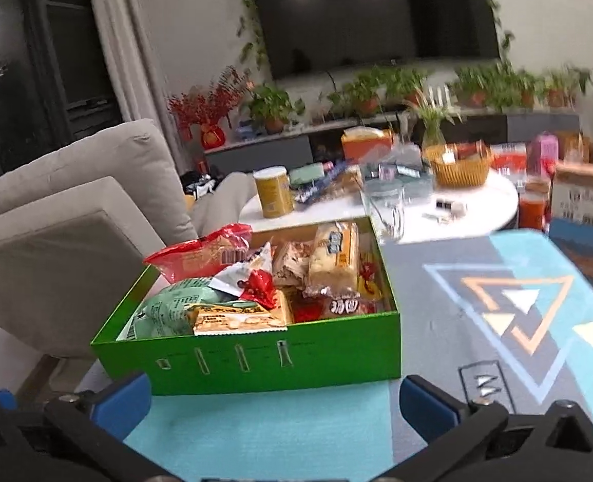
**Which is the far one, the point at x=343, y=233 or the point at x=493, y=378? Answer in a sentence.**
As for the point at x=343, y=233 and the point at x=493, y=378, the farther away is the point at x=343, y=233.

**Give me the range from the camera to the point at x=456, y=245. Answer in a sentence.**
In camera coordinates, the point at x=456, y=245 has a depth of 47.4 centimeters.

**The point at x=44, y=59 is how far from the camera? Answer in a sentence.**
The point at x=44, y=59 appears at a camera distance of 144.4 centimeters.

